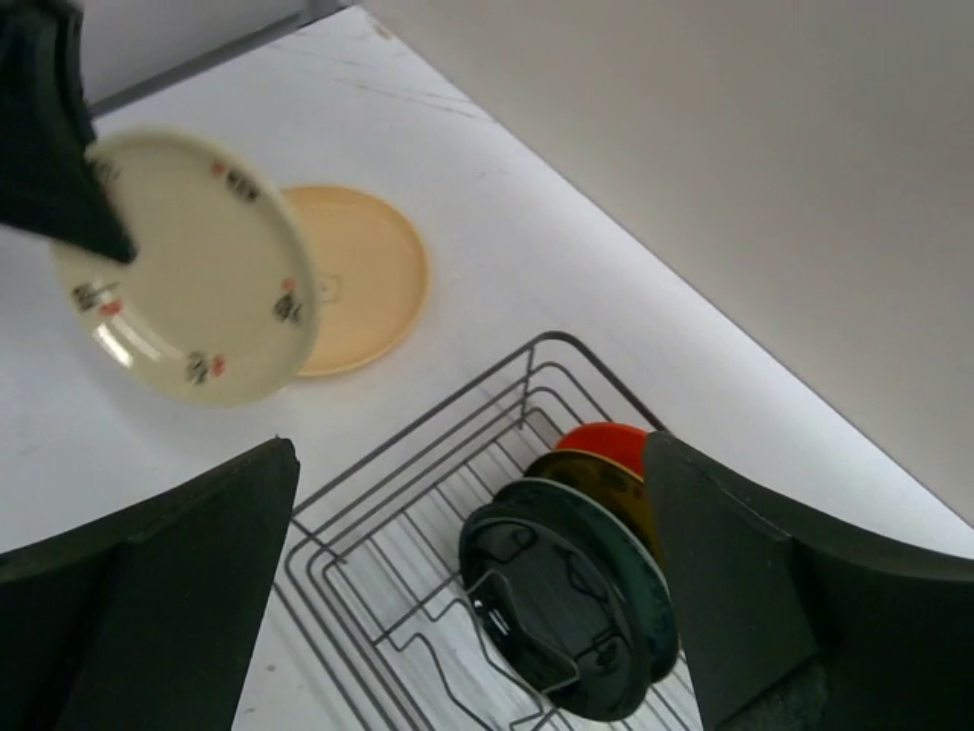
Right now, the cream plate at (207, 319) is 25cm from the gripper tips.
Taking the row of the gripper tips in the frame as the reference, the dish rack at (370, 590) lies below it.
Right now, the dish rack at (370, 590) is 33cm from the gripper tips.
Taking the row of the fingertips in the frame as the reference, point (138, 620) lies below it.
